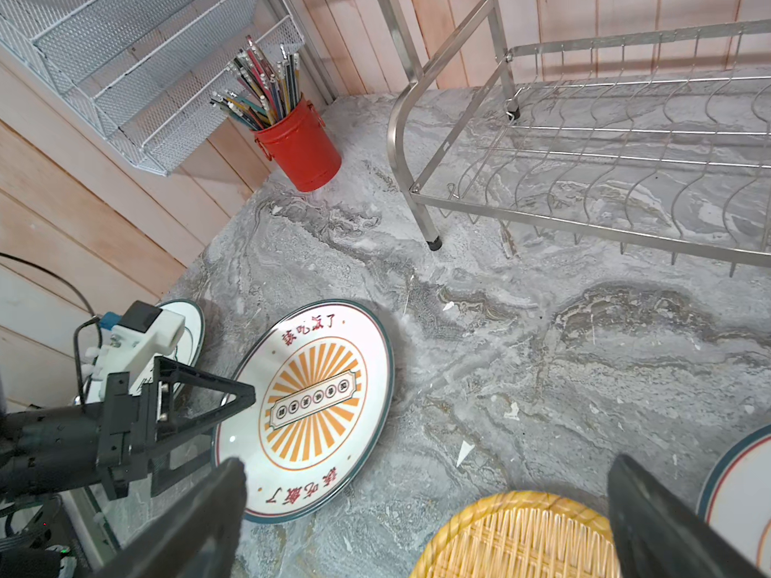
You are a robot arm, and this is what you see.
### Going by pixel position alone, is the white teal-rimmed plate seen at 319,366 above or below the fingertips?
above

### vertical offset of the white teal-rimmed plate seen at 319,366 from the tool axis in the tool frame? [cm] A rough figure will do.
down 18

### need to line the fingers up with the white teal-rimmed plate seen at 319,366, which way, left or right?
left

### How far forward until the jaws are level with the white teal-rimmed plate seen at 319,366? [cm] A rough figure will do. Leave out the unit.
25

